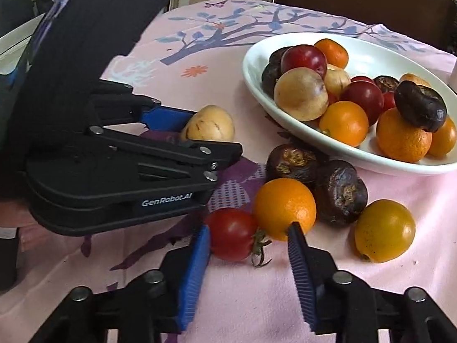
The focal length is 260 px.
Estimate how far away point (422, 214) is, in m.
0.156
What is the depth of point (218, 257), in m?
0.131
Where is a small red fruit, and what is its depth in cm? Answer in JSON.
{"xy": [362, 92], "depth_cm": 19.2}
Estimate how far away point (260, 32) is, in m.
0.395
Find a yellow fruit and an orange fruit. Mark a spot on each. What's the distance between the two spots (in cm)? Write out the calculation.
Yellow fruit: at (384, 231), depth ≈ 12.3 cm
Orange fruit: at (283, 201), depth ≈ 12.2 cm
Gap across the image ≈ 6.1 cm
Depth gap = 12.3 - 12.2 = 0.1 cm
Distance = √(gap across the image² + depth gap²) = √(6.1² + 0.1²) = 6.1 cm
